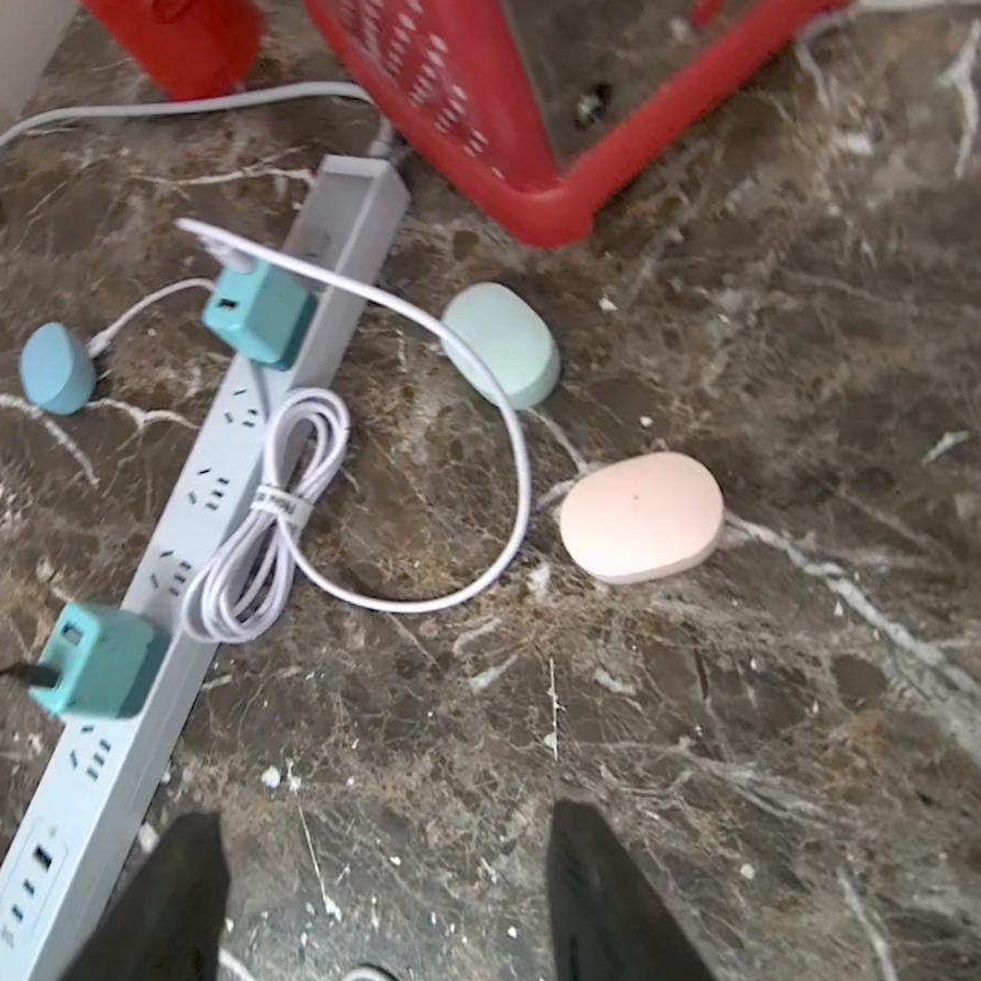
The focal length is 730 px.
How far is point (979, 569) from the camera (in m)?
0.24
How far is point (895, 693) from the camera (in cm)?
24.4
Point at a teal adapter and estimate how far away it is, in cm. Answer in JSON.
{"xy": [107, 645], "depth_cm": 31.2}
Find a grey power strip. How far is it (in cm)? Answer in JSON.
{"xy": [85, 813], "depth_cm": 33.4}
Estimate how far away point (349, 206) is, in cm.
38.6
